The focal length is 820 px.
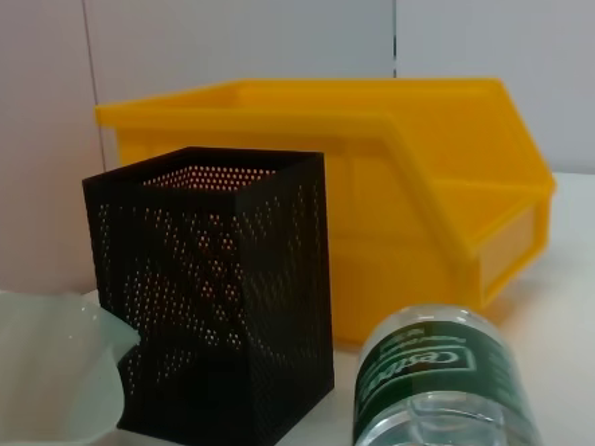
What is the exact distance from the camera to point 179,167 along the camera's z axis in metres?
0.371

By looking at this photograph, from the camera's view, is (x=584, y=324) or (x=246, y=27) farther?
(x=246, y=27)

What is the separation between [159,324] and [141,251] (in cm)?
3.0

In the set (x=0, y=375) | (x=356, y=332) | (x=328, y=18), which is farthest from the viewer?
(x=328, y=18)

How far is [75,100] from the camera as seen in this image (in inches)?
20.03

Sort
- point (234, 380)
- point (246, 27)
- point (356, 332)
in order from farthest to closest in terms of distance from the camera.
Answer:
point (246, 27), point (356, 332), point (234, 380)

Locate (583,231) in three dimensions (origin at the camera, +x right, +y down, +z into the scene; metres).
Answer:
(0.204, 0.006, 0.592)

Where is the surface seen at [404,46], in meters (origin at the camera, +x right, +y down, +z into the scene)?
(0.108, -0.179, 0.839)

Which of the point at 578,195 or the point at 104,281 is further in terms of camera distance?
the point at 578,195

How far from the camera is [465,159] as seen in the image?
485 millimetres

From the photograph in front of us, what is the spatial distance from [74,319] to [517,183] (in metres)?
0.266

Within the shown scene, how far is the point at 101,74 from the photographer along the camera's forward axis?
52.3 centimetres

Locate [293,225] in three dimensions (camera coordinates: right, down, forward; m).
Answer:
(-0.002, 0.001, 0.326)

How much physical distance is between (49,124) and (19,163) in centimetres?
3.1

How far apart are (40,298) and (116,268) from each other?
0.184 ft

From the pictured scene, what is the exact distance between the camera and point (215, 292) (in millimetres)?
304

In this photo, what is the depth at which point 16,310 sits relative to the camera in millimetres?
361

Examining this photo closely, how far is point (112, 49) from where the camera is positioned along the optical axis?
529 mm

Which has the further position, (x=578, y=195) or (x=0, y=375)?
(x=578, y=195)

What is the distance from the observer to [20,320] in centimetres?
35.7

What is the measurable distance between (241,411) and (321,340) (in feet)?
0.193

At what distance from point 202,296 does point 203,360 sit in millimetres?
27

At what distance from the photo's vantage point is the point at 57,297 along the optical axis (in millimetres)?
348
